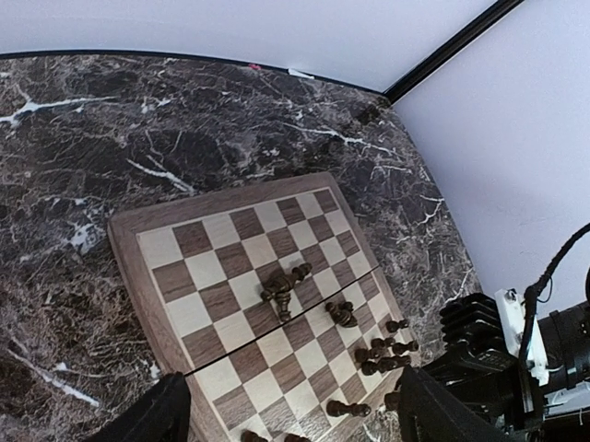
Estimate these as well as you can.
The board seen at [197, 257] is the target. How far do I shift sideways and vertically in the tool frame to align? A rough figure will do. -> Left 3 in, down 2 in
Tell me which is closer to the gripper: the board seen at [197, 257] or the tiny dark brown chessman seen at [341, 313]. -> The board
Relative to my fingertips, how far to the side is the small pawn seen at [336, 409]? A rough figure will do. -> Right 2 in
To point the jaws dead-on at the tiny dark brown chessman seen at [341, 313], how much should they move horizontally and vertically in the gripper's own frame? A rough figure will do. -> Right 2 in, down 5 in
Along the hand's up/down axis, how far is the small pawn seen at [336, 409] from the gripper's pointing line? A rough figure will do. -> Down 7 in
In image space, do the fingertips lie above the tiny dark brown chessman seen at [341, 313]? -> No
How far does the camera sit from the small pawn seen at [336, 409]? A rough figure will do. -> Approx. 10 in
